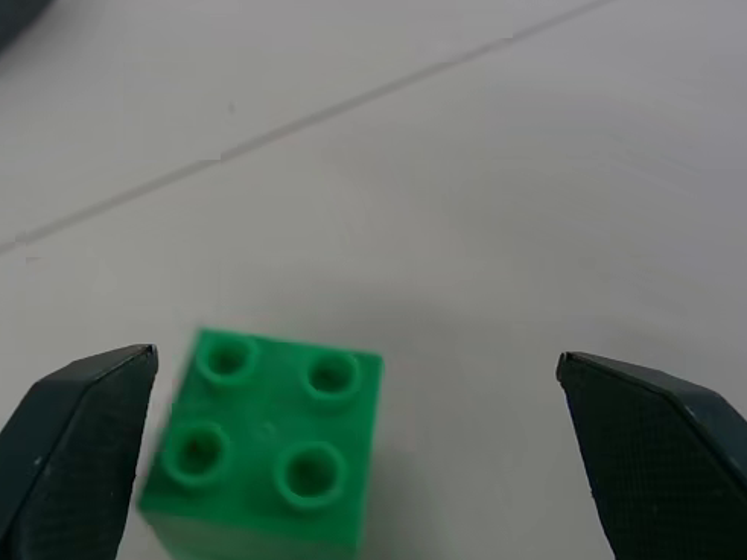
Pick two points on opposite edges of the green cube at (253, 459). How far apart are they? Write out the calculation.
Physical size: about 3.2 cm
Endpoints: (158, 440), (368, 482)
Size in pixels = sqrt((368 - 158)^2 + (482 - 440)^2) = 214 px
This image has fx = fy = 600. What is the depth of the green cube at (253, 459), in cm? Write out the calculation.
Distance from the camera = focal length * physical size / size in pixels = 600 * 3.2 / 214 = 9.0 cm
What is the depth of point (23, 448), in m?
0.06
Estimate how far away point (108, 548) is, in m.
0.08
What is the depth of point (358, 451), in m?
0.09
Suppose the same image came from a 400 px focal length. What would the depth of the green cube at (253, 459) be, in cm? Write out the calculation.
Distance from the camera = focal length * physical size / size in pixels = 400 * 3.2 / 214 = 6.0 cm
